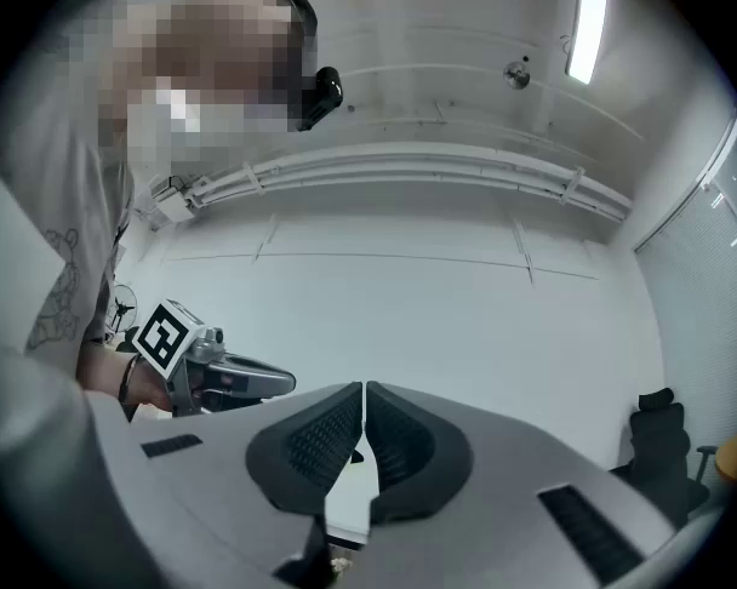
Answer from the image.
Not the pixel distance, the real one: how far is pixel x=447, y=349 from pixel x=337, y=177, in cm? 152.4 cm
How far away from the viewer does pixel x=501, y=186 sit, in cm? 113.6 cm
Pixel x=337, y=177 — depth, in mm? 1351 mm
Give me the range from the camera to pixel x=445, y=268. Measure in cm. 126.3 cm
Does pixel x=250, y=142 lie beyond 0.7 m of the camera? yes
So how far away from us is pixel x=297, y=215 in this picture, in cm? 172.1 cm
